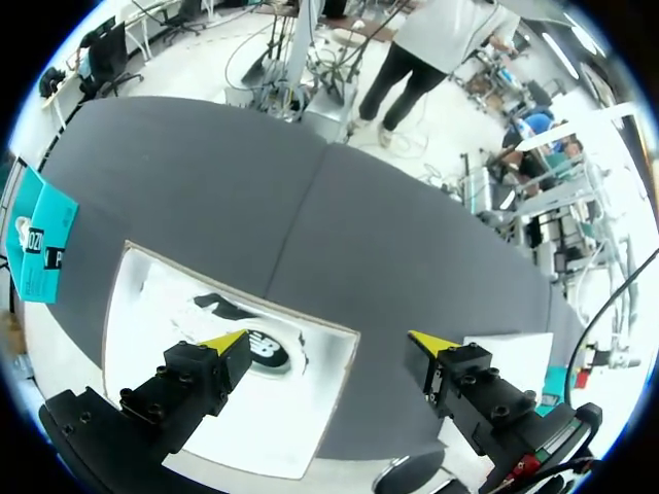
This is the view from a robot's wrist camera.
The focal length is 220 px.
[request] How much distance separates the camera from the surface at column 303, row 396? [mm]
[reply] 330 mm
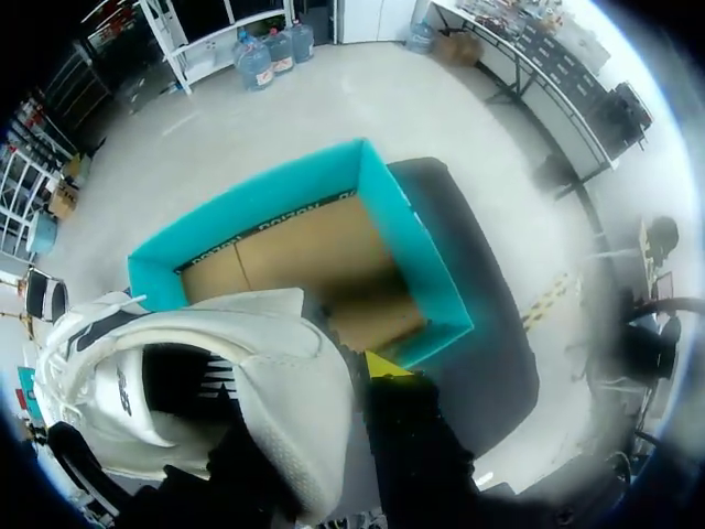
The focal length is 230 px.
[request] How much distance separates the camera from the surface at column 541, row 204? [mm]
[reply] 1367 mm
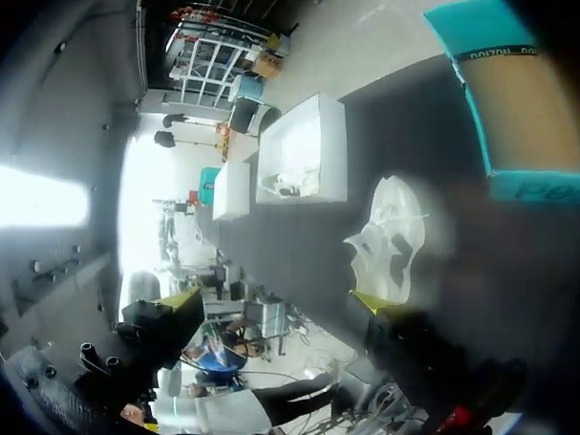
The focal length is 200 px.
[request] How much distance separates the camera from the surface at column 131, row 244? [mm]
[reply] 3306 mm
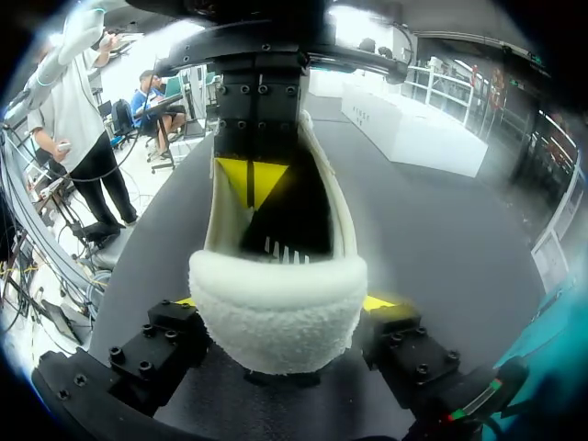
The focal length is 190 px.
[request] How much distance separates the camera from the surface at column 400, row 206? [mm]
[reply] 221 mm
